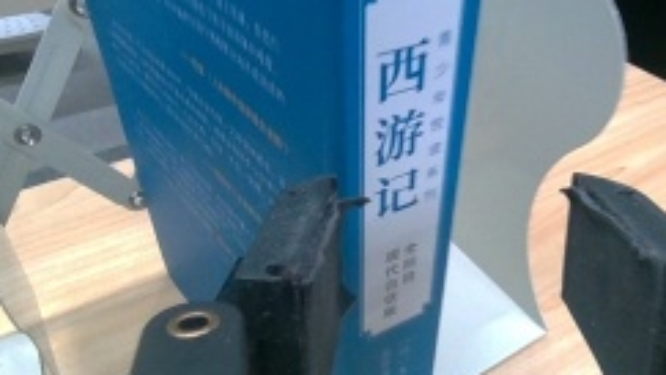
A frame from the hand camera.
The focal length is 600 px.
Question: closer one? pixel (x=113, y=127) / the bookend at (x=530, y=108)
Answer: The bookend at (x=530, y=108).

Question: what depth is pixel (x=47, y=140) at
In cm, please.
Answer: Around 26.3 centimeters.

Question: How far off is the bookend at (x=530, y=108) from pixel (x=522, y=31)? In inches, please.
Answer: Around 1.3 inches.

